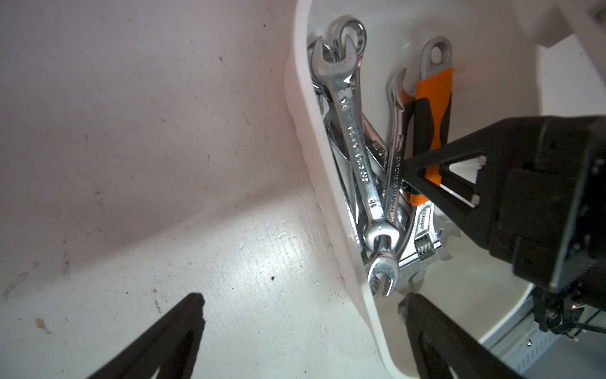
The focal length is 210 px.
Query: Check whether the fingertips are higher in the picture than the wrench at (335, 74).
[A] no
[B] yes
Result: A
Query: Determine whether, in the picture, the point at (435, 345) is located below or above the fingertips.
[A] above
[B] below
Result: B
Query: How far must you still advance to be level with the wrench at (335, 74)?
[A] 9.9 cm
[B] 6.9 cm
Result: A
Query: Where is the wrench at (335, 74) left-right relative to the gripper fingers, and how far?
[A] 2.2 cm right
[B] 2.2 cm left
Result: A
